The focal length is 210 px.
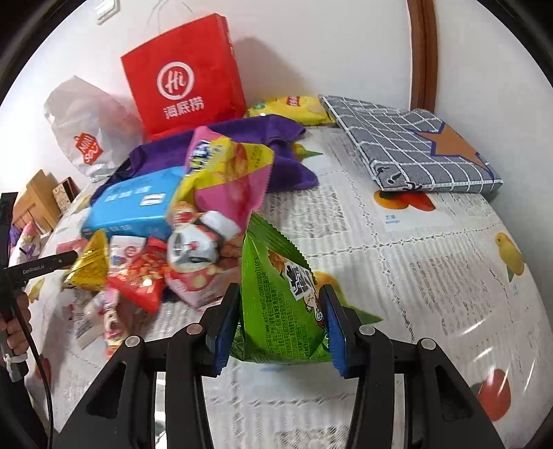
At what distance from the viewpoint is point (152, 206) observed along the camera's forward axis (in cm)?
16.8

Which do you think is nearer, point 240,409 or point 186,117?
point 240,409

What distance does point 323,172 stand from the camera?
26.4 cm

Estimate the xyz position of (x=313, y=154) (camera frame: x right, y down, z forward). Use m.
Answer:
(0.048, -0.120, 0.296)

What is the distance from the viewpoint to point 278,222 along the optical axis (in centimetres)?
21.4

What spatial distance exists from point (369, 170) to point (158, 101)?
427 millimetres

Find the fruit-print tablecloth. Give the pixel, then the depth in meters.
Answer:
(432, 276), 0.148 meters

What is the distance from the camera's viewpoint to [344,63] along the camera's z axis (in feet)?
1.228

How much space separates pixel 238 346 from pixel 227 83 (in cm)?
41.2

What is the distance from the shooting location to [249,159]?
194 millimetres

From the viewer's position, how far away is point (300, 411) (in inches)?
3.94

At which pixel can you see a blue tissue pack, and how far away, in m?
(134, 204), 0.174 m

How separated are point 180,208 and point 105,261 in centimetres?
12.0

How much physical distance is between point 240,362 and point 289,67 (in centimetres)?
55.5

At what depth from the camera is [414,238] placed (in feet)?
0.584

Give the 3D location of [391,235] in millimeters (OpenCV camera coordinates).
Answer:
(105, 1, 184)

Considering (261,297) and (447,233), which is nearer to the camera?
(261,297)

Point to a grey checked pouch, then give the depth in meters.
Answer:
(414,145), 0.273 meters

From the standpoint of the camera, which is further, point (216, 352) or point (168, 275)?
point (168, 275)

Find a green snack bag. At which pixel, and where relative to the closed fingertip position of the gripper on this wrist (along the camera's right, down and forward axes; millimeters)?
(280,304), offset (-1, -7, -42)

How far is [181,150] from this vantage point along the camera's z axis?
385 millimetres
